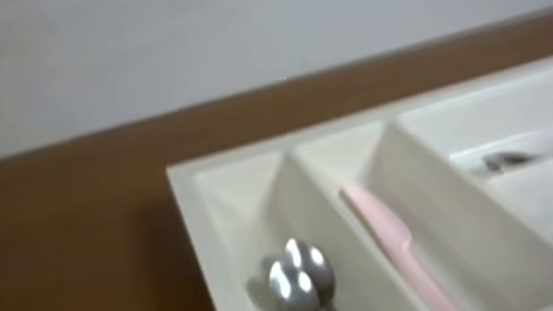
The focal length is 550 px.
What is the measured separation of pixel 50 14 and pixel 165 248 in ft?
0.952

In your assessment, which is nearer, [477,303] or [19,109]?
[477,303]

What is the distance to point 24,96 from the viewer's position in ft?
1.835

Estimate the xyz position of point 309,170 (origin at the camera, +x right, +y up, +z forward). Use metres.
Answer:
(0.021, -0.011, 0.396)

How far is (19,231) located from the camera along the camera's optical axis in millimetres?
451

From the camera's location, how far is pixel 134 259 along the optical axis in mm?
403

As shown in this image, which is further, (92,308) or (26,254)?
(26,254)

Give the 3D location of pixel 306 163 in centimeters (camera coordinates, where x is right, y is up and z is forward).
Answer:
(1.9, -0.6, 40.4)

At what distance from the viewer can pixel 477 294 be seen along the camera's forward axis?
0.340 meters

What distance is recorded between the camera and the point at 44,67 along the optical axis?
55.5 cm

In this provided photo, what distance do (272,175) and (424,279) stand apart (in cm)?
13.0

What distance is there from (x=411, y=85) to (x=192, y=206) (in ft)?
1.035

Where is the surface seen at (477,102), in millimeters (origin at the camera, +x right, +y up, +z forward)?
(152, 40, 458)

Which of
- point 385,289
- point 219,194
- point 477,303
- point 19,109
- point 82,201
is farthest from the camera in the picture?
point 19,109

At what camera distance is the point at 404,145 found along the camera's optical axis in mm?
418

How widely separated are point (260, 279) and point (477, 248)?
13.3cm

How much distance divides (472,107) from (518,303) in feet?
0.596

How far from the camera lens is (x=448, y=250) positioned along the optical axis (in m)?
0.369

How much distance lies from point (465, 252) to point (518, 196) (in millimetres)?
50

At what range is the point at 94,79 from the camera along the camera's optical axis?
1.897 feet

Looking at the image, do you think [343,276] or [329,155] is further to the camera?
[329,155]

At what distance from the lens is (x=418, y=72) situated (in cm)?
62.4

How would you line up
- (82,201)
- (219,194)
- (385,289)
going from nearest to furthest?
(385,289) < (219,194) < (82,201)
